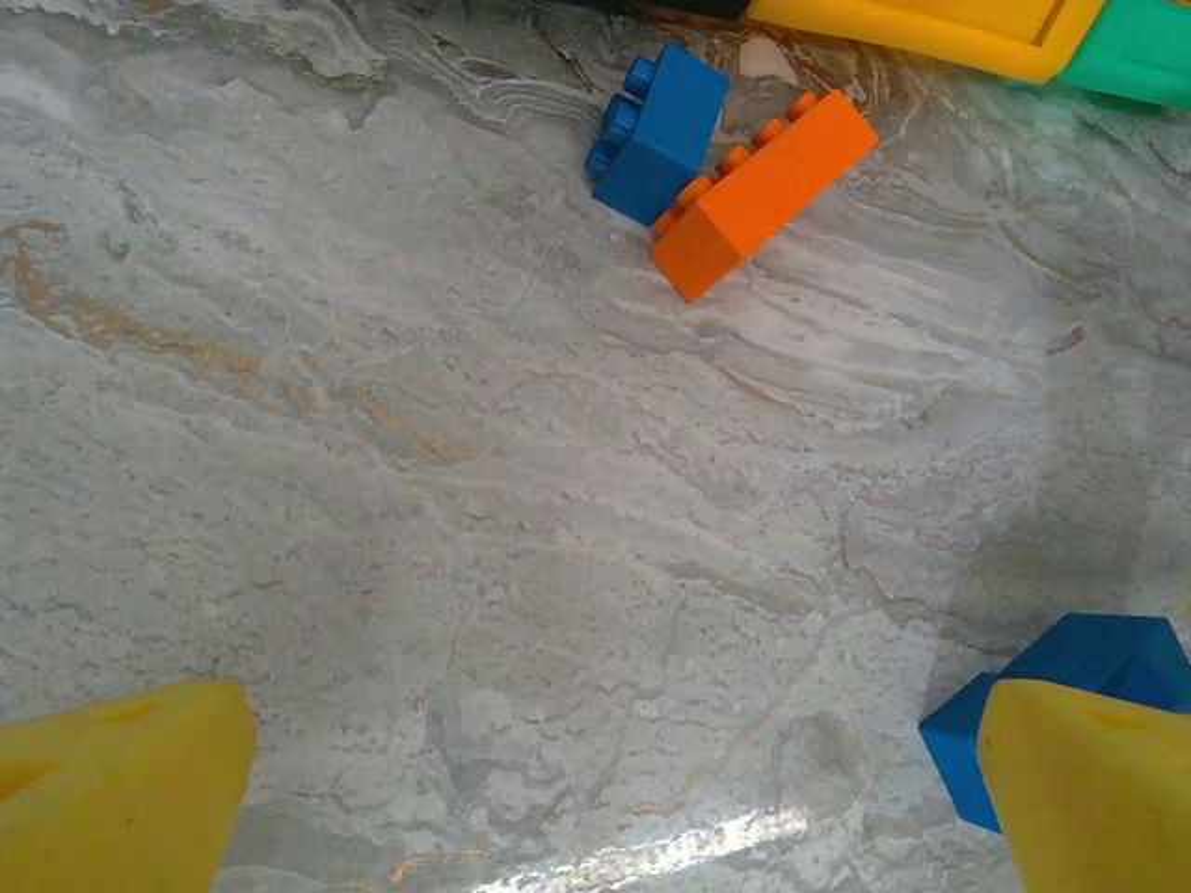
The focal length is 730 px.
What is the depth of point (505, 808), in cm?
17.0
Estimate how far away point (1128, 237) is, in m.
0.288
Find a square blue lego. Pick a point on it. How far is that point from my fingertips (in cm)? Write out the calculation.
Where the fingertips would meet: at (614, 722), depth ≈ 9.3 cm
Square blue lego: at (646, 153), depth ≈ 18.1 cm
Ahead = object depth - fingertip depth = 18.1 - 9.3 = 8.8 cm
Right of the fingertips ≈ 0.9 cm
Down from the fingertips ≈ -10.8 cm
Straight-line distance = √(ahead² + right² + down²) = √(8.8² + 0.9² + (-10.8)²) = 14.0 cm
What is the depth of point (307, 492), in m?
0.166
